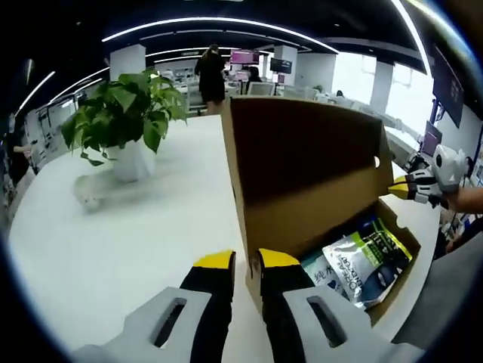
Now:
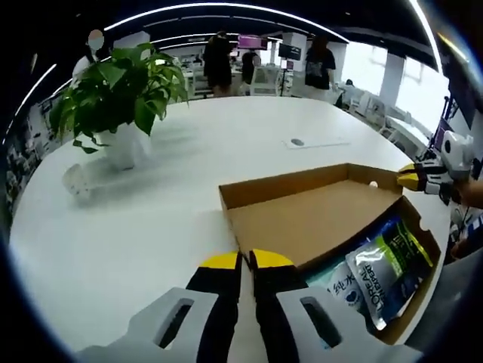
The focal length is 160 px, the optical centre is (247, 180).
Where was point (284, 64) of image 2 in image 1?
[275, 78]
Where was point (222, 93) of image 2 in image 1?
[215, 108]
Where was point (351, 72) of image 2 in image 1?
[341, 82]
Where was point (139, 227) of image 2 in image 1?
[147, 232]
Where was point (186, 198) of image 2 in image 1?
[188, 207]
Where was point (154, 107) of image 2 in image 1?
[158, 127]
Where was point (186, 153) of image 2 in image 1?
[186, 168]
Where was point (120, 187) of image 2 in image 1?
[126, 197]
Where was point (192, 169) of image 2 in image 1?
[191, 183]
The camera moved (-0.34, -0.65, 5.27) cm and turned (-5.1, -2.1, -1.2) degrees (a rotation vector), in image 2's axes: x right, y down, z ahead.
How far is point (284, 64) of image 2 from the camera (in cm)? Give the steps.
Same point in image 1: (275, 78)
Lens distortion: too large to triangulate
Estimated depth ≈ 307.8 cm
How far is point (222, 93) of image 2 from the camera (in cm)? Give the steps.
Same point in image 1: (215, 108)
Lens distortion: too large to triangulate
Estimated depth ≈ 237.7 cm
